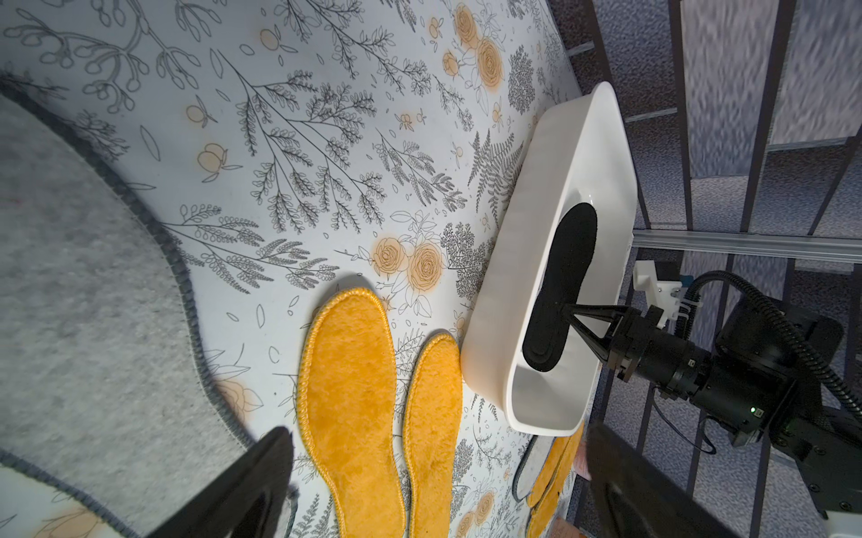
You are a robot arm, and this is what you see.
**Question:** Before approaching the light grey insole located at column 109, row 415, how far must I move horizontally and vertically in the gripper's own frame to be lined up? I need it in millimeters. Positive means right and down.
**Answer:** -141, 24

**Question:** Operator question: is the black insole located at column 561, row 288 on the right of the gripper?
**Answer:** Yep.

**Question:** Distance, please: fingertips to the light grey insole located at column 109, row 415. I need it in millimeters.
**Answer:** 145

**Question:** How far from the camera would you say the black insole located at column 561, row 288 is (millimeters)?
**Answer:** 431

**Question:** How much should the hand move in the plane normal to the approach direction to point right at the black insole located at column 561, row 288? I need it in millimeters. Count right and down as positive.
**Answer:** 179, 132

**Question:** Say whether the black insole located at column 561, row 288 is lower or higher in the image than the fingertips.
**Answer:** Higher.

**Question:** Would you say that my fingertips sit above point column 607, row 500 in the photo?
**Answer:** Yep.

